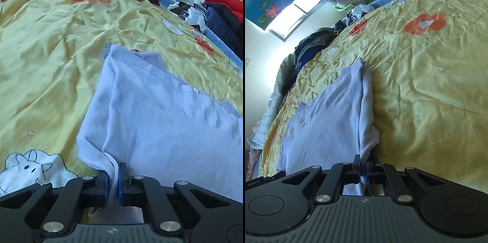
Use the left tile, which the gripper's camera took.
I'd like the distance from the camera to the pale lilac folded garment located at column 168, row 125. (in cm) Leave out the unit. 21.5
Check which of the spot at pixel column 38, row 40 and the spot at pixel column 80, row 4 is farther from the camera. spot at pixel column 80, row 4
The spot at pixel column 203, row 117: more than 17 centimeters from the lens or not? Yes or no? yes
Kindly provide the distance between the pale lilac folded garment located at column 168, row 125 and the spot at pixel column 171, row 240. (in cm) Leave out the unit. 16.9
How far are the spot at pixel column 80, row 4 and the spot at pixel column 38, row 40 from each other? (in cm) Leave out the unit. 15.1
